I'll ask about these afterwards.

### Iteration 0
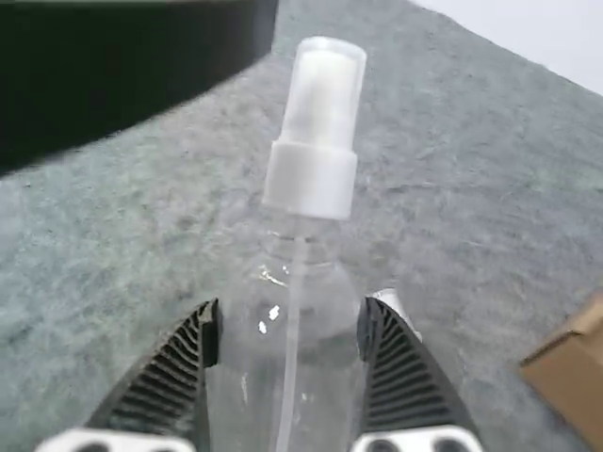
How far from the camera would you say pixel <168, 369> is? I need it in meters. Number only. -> 0.093

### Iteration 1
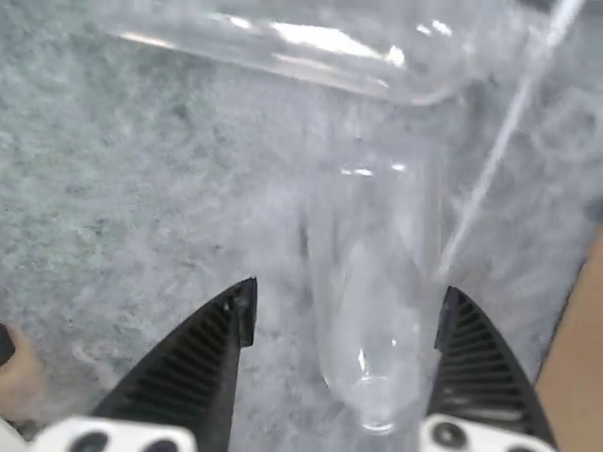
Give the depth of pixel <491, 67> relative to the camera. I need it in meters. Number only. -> 0.134
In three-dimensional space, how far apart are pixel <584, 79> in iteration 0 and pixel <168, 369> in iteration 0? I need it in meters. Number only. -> 0.441
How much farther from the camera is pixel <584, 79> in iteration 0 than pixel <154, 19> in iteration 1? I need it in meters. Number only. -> 0.266
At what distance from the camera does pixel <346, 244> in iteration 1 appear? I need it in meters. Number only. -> 0.159
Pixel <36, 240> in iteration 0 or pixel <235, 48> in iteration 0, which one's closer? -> pixel <235, 48> in iteration 0
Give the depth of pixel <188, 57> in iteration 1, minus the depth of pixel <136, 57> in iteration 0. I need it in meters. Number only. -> 0.027
